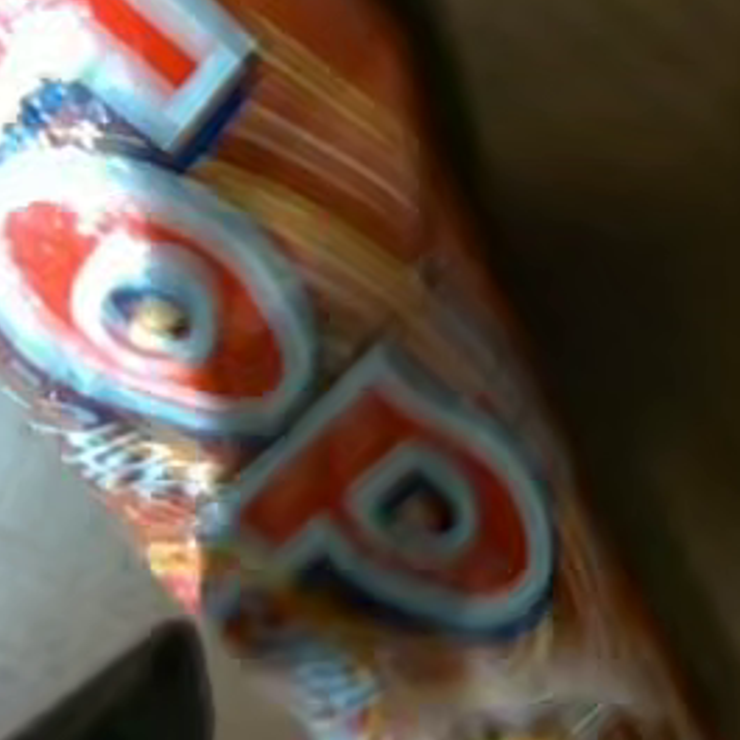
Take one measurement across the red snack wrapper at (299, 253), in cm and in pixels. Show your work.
Real size ≈ 4.4 cm
Endpoints: (65, 450), (427, 147)
Size in pixels = √((427 − 65)² + (450 − 147)²) = 472 px
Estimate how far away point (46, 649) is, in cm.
11.1
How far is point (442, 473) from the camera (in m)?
0.09
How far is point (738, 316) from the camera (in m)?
0.11
